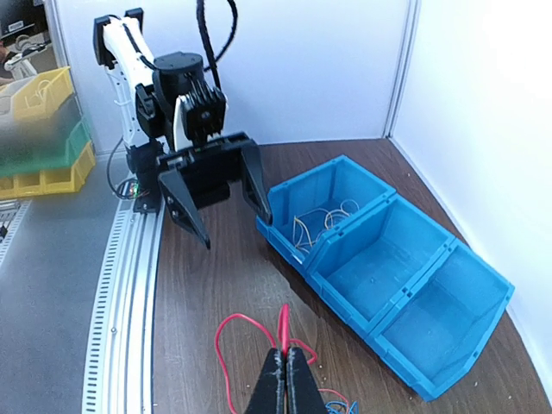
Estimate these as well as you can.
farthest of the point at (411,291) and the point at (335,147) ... point at (335,147)
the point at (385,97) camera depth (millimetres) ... 897
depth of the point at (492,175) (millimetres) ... 544
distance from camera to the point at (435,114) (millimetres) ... 724
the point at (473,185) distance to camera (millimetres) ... 613
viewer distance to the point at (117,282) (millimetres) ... 507
